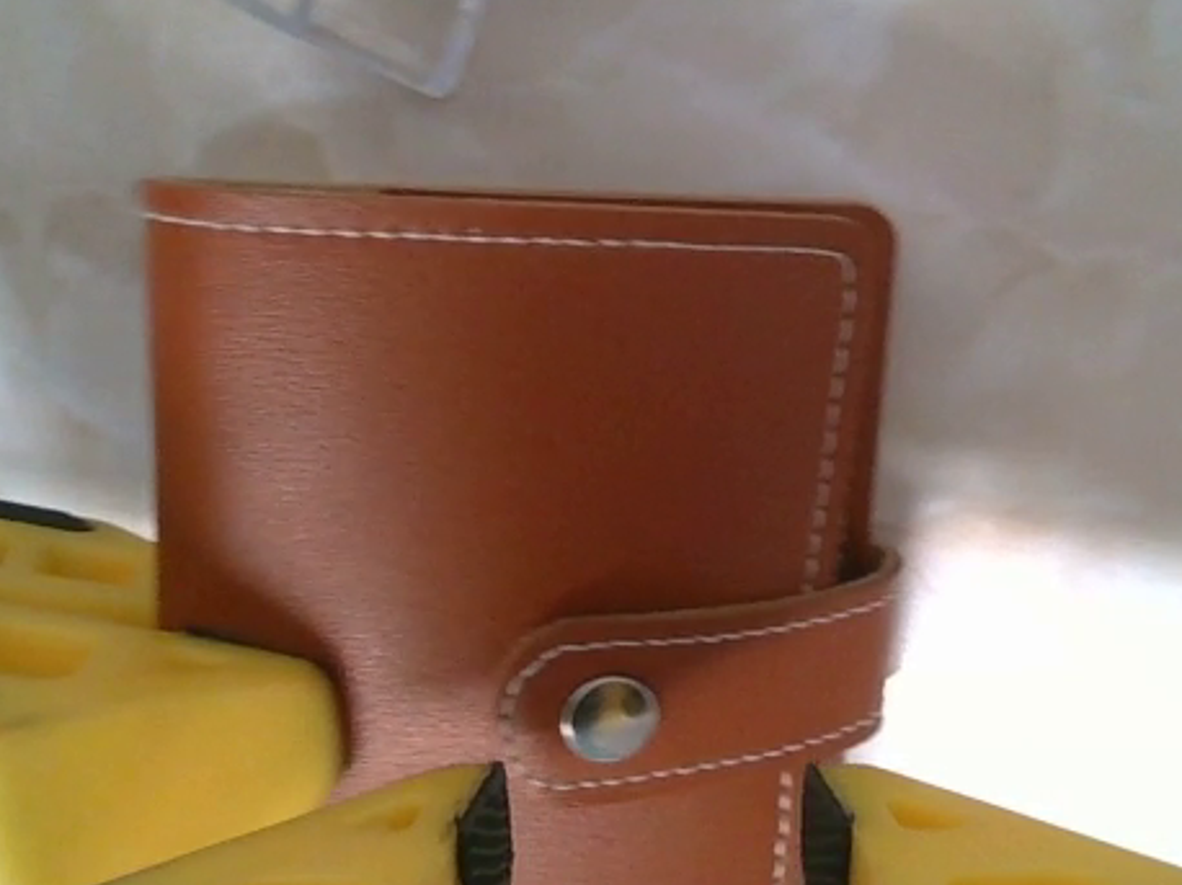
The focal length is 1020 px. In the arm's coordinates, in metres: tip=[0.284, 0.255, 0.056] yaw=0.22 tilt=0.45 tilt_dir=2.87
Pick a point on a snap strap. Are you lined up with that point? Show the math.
Snap strap: pixel (703, 690)
Going straight down, the gripper lands at: (728, 710)
Offset right in the image: about -0.002 m
Offset up in the image: about 0.003 m
Image right, in the arm's axes = (cos(yaw), sin(yaw)) = (cos(0.22), sin(0.22)) = (0.976, 0.218)
Image up, in the arm's axes = (-sin(yaw), cos(yaw)) = (-0.218, 0.976)
Move = offset right * image right + offset up * image up = -0.002 * (0.976, 0.218) + 0.003 * (-0.218, 0.976) = (-0.003, 0.002) m
Goal = tip + move = (0.284, 0.255) + (-0.003, 0.002) = (0.281, 0.257) m
Distance to move = sqrt((-0.003)^2 + 0.002^2) = 0.004 m
Lined up (within 0.02 m)? 0.004 < 0.02, so yes
